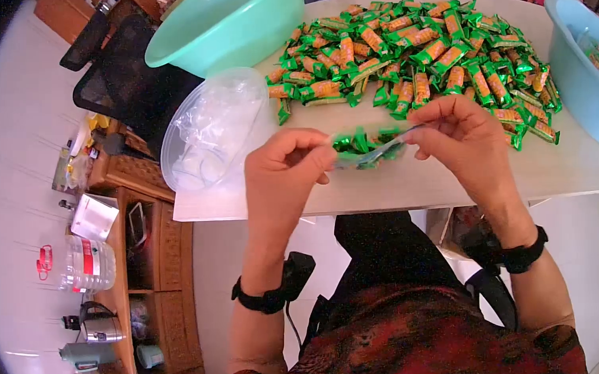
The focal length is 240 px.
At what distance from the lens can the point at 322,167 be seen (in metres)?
0.228

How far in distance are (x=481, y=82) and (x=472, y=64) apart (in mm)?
31

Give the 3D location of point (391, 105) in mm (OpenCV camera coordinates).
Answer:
(145, -134, 358)

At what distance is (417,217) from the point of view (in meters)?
0.920

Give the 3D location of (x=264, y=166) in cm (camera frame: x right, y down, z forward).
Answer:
(-3.2, -1.8, 21.5)

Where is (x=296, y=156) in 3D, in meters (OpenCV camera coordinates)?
(-0.004, -0.031, 0.245)

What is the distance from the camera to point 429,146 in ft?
0.624

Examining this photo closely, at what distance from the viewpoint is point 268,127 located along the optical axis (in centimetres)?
41.5

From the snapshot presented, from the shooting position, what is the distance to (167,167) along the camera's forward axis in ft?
1.275

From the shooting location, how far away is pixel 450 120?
7.80 inches

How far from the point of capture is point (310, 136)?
0.228 meters

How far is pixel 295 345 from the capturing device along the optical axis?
369 millimetres

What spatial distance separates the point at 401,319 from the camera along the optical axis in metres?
0.305
